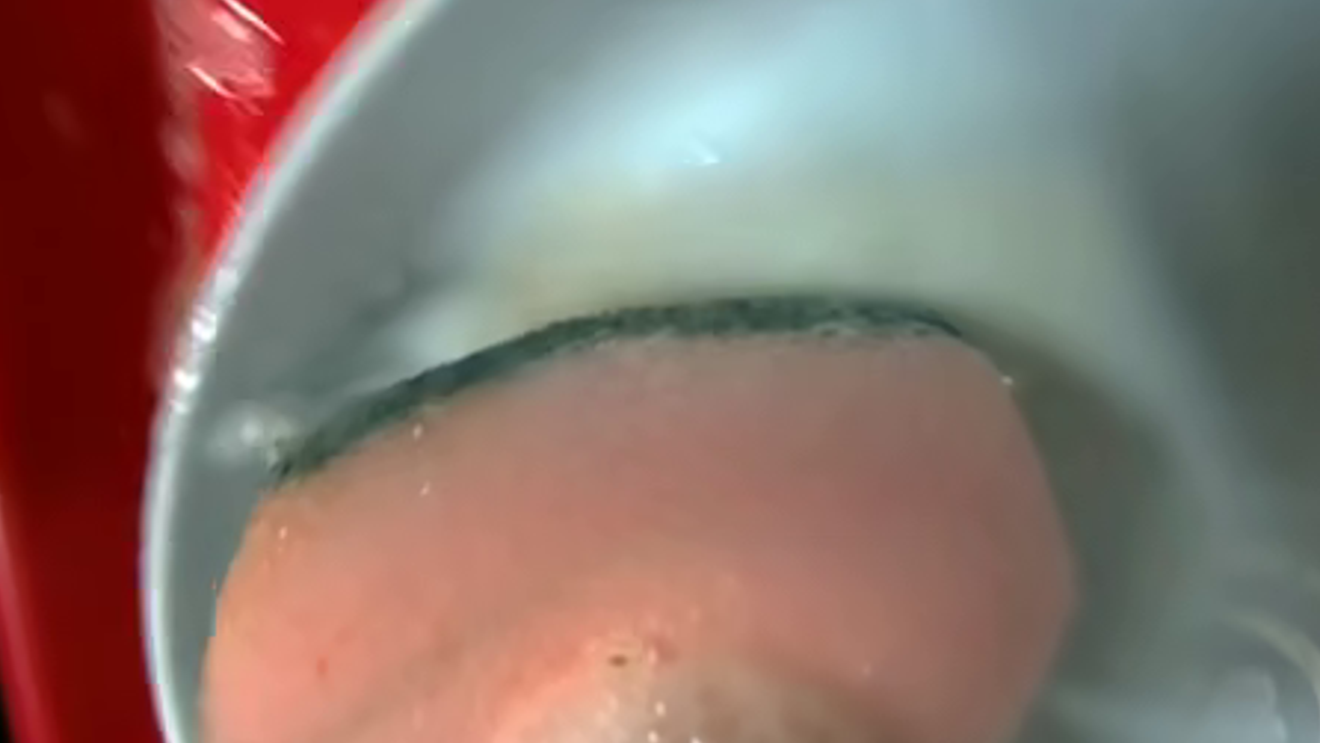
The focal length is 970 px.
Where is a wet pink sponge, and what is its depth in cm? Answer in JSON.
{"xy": [649, 599], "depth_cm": 7.2}
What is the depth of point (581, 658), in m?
0.073
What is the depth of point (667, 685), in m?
0.071
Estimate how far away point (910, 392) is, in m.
0.077
